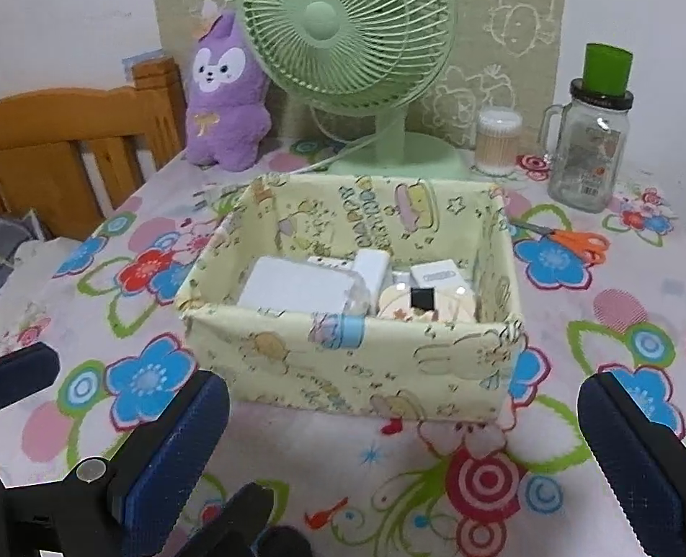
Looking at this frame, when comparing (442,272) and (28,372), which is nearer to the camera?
(28,372)

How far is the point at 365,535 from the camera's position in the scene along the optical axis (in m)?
0.230

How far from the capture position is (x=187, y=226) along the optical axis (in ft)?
1.615

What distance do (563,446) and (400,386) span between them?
0.122m

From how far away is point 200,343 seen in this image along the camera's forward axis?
26.2cm

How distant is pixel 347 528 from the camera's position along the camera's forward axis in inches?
9.21

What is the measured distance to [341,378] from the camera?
25.7cm

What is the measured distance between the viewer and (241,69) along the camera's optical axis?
1.721 feet

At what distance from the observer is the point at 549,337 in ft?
1.068

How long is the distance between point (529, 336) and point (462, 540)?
6.83 inches

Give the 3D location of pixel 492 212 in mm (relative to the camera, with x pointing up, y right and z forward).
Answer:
(48, 108, 307)

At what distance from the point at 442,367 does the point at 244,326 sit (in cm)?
11.0

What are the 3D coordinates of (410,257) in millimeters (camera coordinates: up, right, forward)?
(17, 56, 370)

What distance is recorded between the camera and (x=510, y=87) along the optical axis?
525 millimetres

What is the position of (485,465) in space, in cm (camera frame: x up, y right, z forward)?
(-12.1, 8.7, 25.6)

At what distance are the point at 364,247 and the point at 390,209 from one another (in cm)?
4.3

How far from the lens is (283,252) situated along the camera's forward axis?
1.297ft

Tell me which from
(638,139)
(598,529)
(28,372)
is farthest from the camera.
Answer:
(638,139)

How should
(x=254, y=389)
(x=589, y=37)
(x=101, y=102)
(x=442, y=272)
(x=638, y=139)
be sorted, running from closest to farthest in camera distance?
(x=254, y=389) → (x=442, y=272) → (x=589, y=37) → (x=638, y=139) → (x=101, y=102)

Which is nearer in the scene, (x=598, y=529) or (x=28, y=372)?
(x=28, y=372)

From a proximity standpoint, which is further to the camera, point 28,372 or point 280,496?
point 280,496

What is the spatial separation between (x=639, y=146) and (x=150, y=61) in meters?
0.759

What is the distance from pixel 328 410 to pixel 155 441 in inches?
8.38
